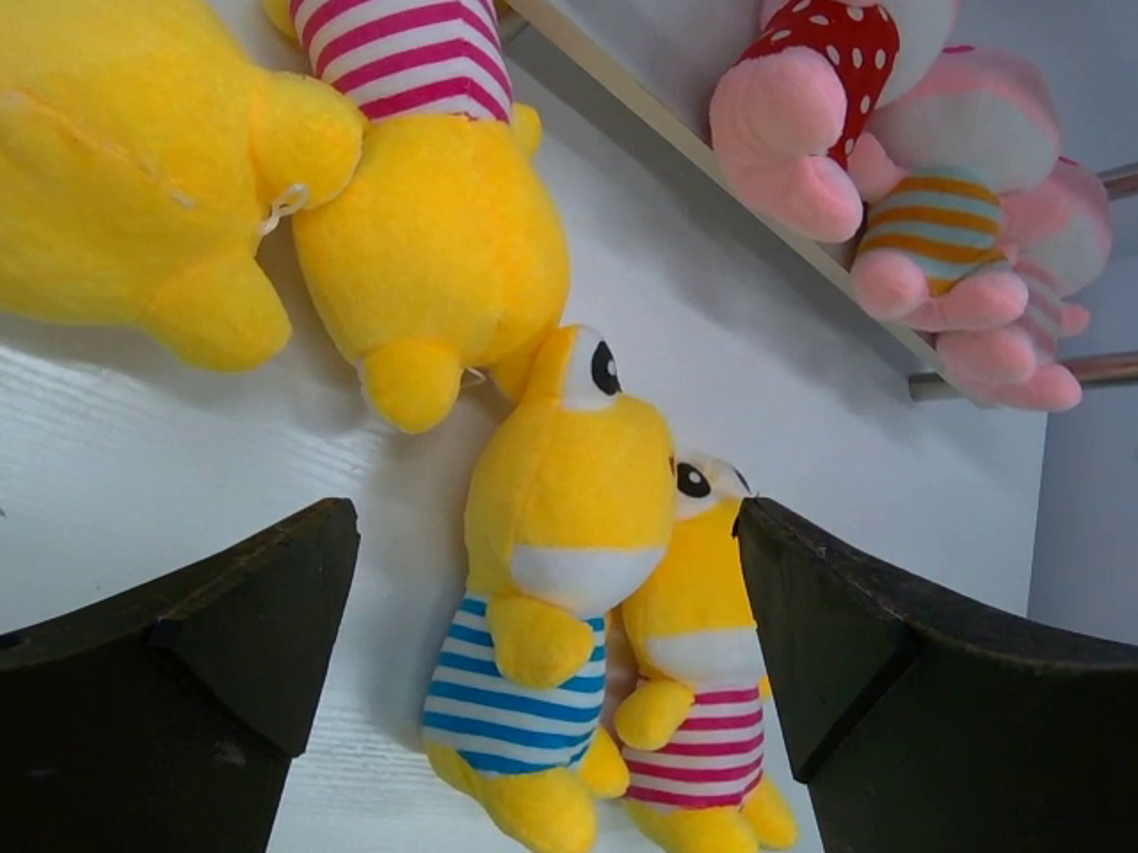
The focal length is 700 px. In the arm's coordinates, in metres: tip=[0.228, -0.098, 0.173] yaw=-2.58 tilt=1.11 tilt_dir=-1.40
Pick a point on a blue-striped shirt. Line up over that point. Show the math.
Blue-striped shirt: at (511, 729)
Going straight down, the gripper lands at: (307, 505)
Error right in the image ~ 0.059 m
Error up in the image ~ -0.085 m
Image right, in the arm's axes = (cos(yaw), sin(yaw)) = (cos(-2.58), sin(-2.58)) = (-0.846, -0.533)
Image up, in the arm's axes = (-sin(yaw), cos(yaw)) = (0.533, -0.846)
Move = error right * image right + error up * image up = 0.059 * (-0.846, -0.533) + (-0.085) * (0.533, -0.846) = (-0.095, 0.040) m
Target = tip + move = (0.228, -0.098) + (-0.095, 0.040) = (0.133, -0.058) m
Length of the move = sqrt((-0.095)**2 + 0.040**2) = 0.103 m
Lined up already (within 0.02 m)? 0.103 >= 0.02, so no
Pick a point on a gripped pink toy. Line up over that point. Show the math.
Gripped pink toy: at (969, 137)
Going straight down, the gripper lands at: (307, 505)
Error right in the image ~ 0.306 m
Error up in the image ~ 0.197 m
Image right, in the arm's axes = (cos(yaw), sin(yaw)) = (cos(-2.58), sin(-2.58)) = (-0.846, -0.533)
Image up, in the arm's axes = (-sin(yaw), cos(yaw)) = (0.533, -0.846)
Move = error right * image right + error up * image up = 0.306 * (-0.846, -0.533) + 0.197 * (0.533, -0.846) = (-0.154, -0.330) m
Target = tip + move = (0.228, -0.098) + (-0.154, -0.330) = (0.074, -0.428) m
Length of the move = sqrt((-0.154)**2 + (-0.330)**2) = 0.364 m
Lined up already (within 0.02 m)? 0.364 >= 0.02, so no
